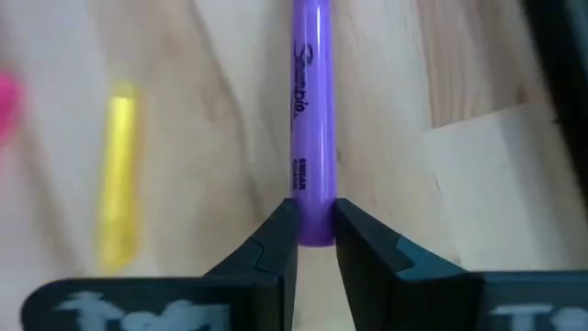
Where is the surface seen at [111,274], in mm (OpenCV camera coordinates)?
(-87, 53, 142)

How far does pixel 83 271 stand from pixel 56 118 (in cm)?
7.6

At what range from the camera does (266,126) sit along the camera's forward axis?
0.13 metres

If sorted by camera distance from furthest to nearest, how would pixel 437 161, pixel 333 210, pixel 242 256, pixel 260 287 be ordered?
pixel 437 161 > pixel 333 210 > pixel 242 256 > pixel 260 287

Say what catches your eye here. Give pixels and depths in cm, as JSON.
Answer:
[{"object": "purple marker", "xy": [312, 109], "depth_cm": 10.6}, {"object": "yellow marker", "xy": [117, 175], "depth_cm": 13.3}]

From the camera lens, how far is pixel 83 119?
0.471 ft

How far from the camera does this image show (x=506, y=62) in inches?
4.85

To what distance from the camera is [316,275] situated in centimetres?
13.2

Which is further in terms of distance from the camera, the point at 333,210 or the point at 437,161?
the point at 437,161

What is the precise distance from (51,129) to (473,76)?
196 mm

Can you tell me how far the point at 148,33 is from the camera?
0.459ft

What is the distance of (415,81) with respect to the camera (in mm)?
127

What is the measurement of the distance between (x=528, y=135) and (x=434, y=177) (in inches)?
1.64

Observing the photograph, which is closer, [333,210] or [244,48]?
[333,210]

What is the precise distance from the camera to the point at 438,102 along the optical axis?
0.414 feet

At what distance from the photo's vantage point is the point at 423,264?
0.205 feet

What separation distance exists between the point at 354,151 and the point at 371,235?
5.9cm

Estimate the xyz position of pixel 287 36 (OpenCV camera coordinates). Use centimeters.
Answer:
(-0.2, -5.7, 13.3)
